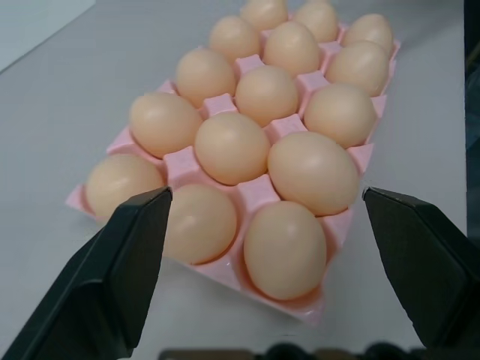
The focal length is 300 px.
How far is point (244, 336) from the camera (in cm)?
13.1
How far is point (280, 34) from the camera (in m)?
0.196
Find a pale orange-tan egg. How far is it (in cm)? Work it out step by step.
Pixel: (285, 249)
Edges: (285, 201), (285, 300)
Size in pixels = 300 - 201 = 99 px
Actual size ≈ 4.2 cm
Depth = focal length × actual size / size in pixels = 300 × 4.2 / 99 = 12.7 cm
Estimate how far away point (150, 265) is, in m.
0.080
